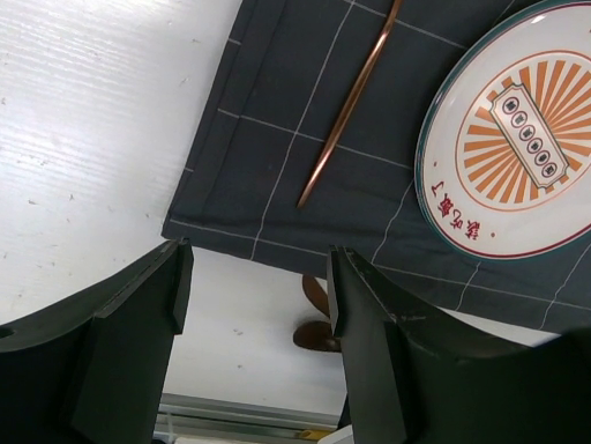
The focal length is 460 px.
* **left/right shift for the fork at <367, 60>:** Right 6.4 centimetres
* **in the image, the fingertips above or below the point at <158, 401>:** Above
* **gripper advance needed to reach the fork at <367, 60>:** 17.3 centimetres
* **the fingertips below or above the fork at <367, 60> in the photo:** Below
